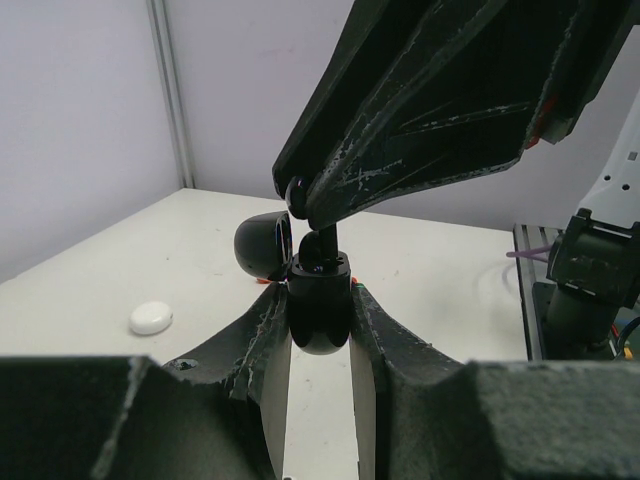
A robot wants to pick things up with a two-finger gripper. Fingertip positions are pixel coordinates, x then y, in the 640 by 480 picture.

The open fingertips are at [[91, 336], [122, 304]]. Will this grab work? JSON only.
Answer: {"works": false, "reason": "misses"}

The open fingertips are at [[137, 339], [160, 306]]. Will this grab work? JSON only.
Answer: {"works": true}

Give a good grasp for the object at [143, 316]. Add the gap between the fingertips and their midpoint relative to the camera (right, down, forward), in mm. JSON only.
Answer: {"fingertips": [[120, 331], [181, 313]], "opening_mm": 71, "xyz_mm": [-206, 96, 476]}

